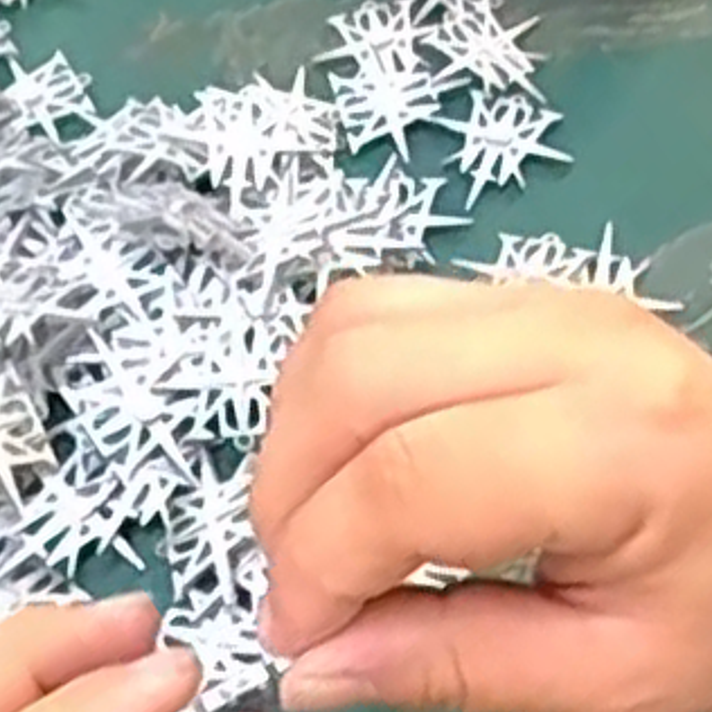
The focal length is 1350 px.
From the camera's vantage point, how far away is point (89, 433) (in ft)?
1.113

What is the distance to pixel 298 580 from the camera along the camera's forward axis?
0.207m

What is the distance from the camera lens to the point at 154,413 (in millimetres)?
339

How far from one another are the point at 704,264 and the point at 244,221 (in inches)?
4.89

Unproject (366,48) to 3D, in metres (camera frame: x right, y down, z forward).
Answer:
(0.003, -0.092, 0.401)

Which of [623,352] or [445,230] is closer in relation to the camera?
[623,352]

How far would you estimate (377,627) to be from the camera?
212 millimetres

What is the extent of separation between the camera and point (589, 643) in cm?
21.4

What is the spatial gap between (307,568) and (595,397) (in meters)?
0.050

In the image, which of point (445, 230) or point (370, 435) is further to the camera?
point (445, 230)

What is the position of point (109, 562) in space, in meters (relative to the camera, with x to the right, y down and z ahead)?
(-0.059, 0.049, 0.334)

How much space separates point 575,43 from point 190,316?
14.4 centimetres

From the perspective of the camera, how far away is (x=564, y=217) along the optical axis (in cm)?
37.3

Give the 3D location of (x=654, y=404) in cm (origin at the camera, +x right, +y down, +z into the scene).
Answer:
(4.4, 0.7, 19.6)

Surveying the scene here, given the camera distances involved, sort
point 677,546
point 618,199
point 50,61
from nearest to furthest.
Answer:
point 677,546
point 618,199
point 50,61

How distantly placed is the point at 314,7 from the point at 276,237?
0.103 meters

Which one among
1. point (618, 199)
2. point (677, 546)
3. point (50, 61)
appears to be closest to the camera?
point (677, 546)

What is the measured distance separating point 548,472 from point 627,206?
19.3 cm

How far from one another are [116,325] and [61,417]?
0.027m

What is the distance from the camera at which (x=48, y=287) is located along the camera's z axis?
35.0 cm

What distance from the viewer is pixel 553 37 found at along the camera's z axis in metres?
0.400

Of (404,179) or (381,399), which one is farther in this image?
(404,179)

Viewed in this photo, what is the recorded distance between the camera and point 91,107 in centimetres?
40.0
